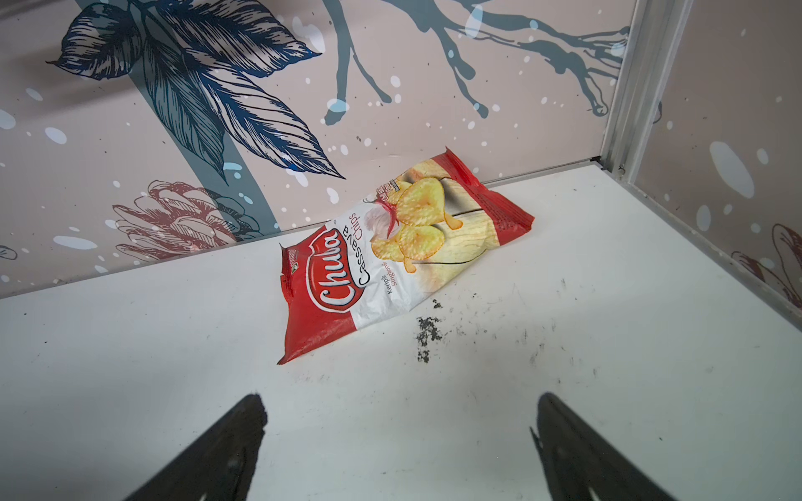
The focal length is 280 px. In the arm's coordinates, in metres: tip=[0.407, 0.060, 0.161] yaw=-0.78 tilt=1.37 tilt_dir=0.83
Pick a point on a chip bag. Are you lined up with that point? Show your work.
Chip bag: pixel (391, 260)
Where the gripper would land if lowered straight down: below the image
Error right in the image ≈ -0.026 m
Error up in the image ≈ 0.181 m
Image right, in the arm's axes = (cos(yaw), sin(yaw)) = (cos(-0.78), sin(-0.78)) = (0.711, -0.703)
Image up, in the arm's axes = (-sin(yaw), cos(yaw)) = (0.703, 0.711)
Move = error right × image right + error up × image up = -0.026 × (0.711, -0.703) + 0.181 × (0.703, 0.711) = (0.109, 0.147) m
Target = tip + move = (0.407, 0.060) + (0.109, 0.147) = (0.516, 0.207) m
Distance to move = √(0.109² + 0.147²) = 0.183 m
Lined up (within 0.02 m)? 0.183 ≥ 0.02, so no
